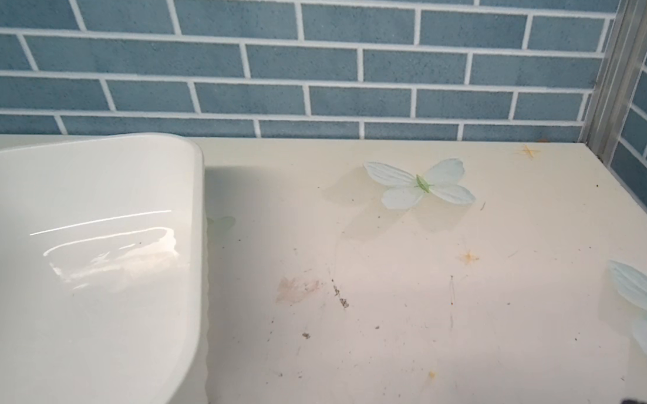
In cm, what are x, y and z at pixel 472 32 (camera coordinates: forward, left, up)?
(40.0, -16.2, 17.1)

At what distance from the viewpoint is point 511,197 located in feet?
1.202

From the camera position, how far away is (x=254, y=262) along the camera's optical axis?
0.323 m

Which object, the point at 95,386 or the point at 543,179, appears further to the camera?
the point at 543,179

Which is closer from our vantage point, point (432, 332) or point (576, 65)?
point (432, 332)

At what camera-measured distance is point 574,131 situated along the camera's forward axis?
429 millimetres

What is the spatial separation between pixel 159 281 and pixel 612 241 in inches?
14.44

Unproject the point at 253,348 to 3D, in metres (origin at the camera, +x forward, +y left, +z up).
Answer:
(0.261, 0.039, -0.084)

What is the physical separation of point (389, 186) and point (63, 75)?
1.287 feet

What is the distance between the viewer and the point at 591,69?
1.274ft

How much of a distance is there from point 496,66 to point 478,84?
0.091ft

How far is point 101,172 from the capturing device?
0.365m

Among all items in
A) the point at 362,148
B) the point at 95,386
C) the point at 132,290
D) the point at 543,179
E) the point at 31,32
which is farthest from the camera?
the point at 31,32

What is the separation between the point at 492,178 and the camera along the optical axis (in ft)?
1.304

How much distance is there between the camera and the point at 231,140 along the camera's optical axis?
486 mm

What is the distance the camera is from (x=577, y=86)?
15.80 inches

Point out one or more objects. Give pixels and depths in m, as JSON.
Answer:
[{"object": "white storage box", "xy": [0, 288], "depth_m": 0.324}]
